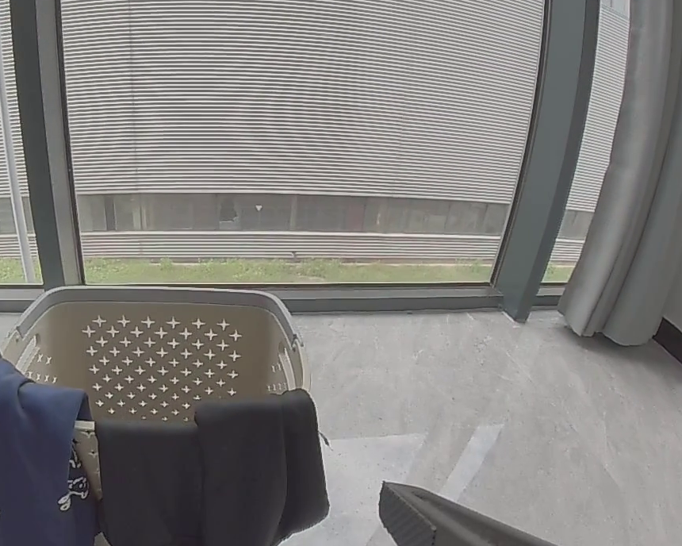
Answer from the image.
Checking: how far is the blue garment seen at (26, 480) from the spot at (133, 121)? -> roughly 0.921 m
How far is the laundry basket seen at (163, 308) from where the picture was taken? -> roughly 0.586 m
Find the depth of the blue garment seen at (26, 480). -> roughly 0.310 m
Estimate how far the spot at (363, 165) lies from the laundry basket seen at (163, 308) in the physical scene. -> roughly 0.814 m
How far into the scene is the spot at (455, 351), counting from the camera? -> roughly 1.236 m
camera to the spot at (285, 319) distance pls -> roughly 0.570 m
